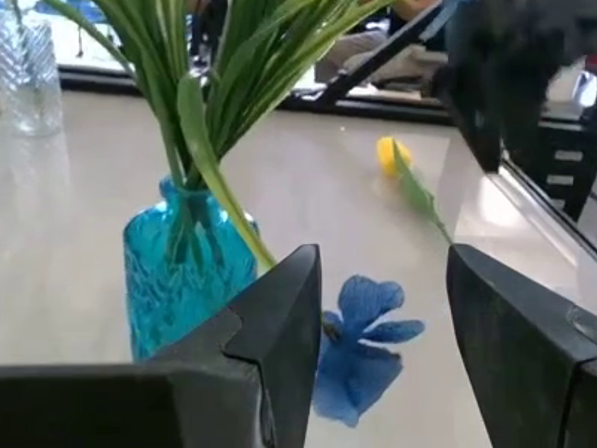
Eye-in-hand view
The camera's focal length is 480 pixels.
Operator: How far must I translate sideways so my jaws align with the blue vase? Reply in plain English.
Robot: Relative to the jaws, the side-to-side position of the blue vase is 8.0 cm to the left.
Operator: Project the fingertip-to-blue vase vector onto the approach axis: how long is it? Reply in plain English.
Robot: In the pointing direction, the distance still to close between the jaws and the blue vase is 10.0 cm.
